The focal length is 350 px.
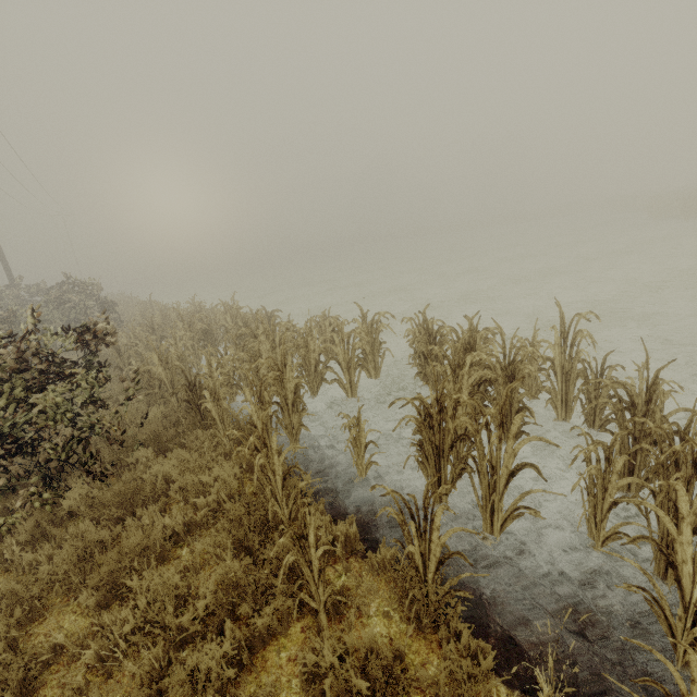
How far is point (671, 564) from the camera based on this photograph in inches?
94.9

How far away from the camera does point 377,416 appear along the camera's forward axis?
6820 mm

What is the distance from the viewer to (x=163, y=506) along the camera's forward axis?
4758mm

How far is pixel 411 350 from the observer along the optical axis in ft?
33.3

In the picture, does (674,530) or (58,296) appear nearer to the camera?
(674,530)

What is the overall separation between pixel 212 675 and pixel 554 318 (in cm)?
1153

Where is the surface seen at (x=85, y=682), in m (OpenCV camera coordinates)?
(-2.30, 2.92, 3.05)

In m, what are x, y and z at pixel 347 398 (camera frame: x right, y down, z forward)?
(-0.01, 1.06, 7.48)

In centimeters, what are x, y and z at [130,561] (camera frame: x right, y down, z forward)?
(-232, 226, 370)

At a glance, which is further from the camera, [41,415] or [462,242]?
[462,242]

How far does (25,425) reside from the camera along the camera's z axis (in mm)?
5344

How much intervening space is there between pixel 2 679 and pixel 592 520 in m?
5.18

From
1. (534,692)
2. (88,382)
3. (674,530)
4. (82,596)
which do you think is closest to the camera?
(674,530)

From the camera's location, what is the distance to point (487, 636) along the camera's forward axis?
288 cm

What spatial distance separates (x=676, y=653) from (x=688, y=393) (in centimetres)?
502

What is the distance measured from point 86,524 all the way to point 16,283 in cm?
1894

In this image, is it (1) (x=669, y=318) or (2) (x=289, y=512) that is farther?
(1) (x=669, y=318)

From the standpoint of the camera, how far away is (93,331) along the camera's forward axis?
5754 mm

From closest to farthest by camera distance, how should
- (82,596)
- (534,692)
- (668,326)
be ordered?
(534,692) → (82,596) → (668,326)

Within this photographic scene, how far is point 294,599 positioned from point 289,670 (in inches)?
18.8

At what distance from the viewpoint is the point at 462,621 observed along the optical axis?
303 cm

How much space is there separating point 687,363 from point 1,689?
10738mm
